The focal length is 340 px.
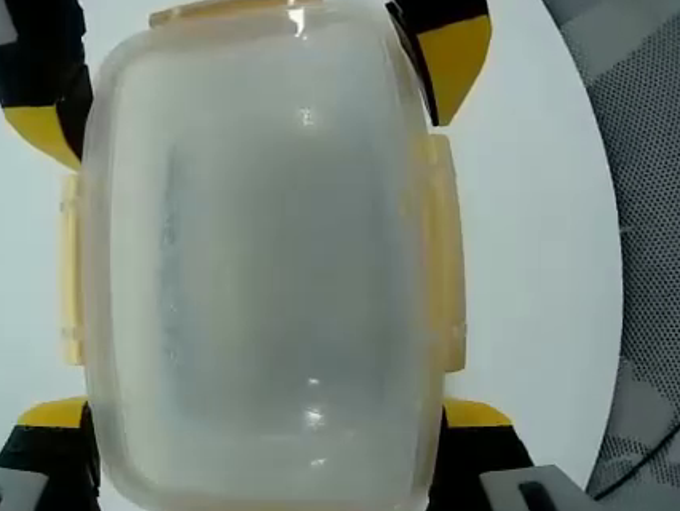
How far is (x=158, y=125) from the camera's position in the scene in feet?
0.375

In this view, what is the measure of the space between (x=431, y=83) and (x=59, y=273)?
0.682 feet

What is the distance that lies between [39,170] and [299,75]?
0.182 m

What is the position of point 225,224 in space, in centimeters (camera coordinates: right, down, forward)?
(-4.2, -1.2, 12.1)

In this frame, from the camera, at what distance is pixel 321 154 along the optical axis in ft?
0.407

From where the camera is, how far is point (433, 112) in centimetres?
9.5

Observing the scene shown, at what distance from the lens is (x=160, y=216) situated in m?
0.117

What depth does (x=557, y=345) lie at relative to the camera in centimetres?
15.8

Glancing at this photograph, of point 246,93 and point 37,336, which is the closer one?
point 246,93

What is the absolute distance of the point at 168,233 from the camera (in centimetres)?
11.8

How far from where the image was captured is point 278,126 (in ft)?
0.402

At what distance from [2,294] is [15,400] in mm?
80

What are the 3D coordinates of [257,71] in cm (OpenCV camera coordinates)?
(-3.1, -7.5, 12.1)

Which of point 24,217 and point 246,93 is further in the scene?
point 24,217

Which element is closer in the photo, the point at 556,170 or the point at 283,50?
the point at 283,50

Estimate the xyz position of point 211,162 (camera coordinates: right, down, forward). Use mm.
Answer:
(-49, -36, 120)

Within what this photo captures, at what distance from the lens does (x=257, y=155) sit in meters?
0.122

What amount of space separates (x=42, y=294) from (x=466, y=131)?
0.265 metres

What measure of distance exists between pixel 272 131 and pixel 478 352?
0.139 metres

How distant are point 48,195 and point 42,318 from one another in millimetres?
79

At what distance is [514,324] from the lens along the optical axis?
0.157m
